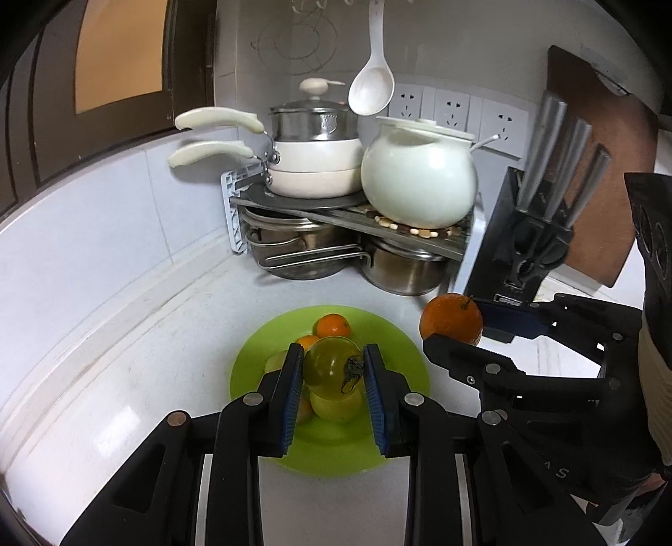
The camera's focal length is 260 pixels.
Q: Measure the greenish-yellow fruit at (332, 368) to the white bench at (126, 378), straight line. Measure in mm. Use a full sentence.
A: The distance from the greenish-yellow fruit at (332, 368) to the white bench at (126, 378) is 329 mm.
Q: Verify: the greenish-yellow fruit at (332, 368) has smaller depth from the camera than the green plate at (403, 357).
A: Yes
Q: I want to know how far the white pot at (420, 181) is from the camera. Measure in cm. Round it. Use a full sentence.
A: Seen from the camera, the white pot at (420, 181) lies at a depth of 25 cm.
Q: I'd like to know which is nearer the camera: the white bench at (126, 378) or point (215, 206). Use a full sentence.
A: Depth-wise, of the white bench at (126, 378) and point (215, 206), the nearer is the white bench at (126, 378).
